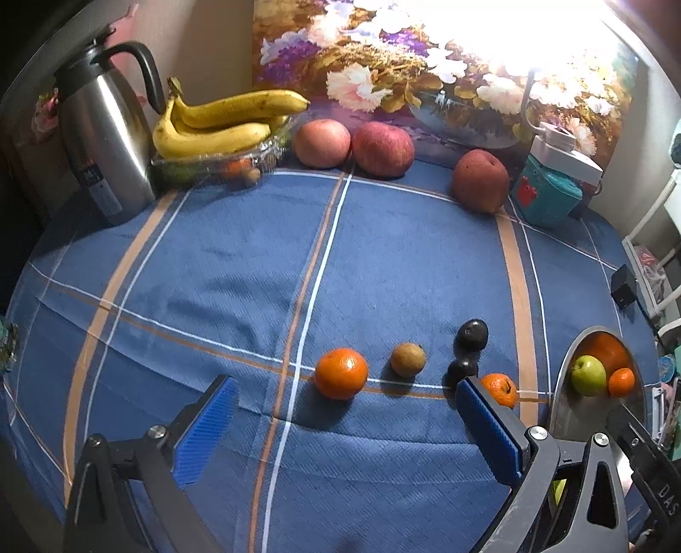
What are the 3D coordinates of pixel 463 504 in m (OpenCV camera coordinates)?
(0.093, 0.160, 0.141)

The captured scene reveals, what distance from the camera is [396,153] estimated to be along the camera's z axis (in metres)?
0.27

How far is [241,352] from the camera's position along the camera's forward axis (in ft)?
0.63

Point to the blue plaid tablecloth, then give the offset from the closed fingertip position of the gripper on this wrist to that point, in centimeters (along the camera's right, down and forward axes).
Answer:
(238, 264), offset (-10.0, -6.8, 10.1)

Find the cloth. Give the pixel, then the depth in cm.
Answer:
[213,277], 22.4 cm

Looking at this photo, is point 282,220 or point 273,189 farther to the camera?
point 273,189

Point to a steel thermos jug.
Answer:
(100,141)

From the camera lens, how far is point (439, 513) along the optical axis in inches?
5.45

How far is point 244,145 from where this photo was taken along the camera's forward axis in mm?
245

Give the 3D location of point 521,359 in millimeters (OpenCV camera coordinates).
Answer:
(165, 56, 199)

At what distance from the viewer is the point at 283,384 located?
18.4 centimetres

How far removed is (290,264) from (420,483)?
0.705 feet

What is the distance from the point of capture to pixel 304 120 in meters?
0.30

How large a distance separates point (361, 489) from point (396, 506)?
3.0 centimetres

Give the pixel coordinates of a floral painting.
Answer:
(426, 64)

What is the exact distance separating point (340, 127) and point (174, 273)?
0.26 meters

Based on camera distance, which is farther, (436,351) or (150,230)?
(150,230)

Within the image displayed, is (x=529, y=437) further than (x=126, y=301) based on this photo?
No

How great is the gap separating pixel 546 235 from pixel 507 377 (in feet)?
0.83

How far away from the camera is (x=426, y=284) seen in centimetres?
23.1

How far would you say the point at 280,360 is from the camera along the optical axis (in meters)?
0.19
